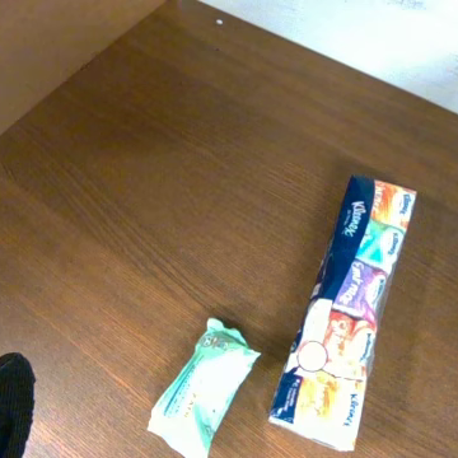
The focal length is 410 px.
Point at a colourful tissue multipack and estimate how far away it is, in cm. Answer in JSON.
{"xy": [323, 379], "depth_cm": 35.7}
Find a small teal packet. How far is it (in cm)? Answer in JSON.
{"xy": [191, 407], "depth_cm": 36.1}
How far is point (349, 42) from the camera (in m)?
0.59
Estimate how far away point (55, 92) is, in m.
0.60
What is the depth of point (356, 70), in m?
0.61
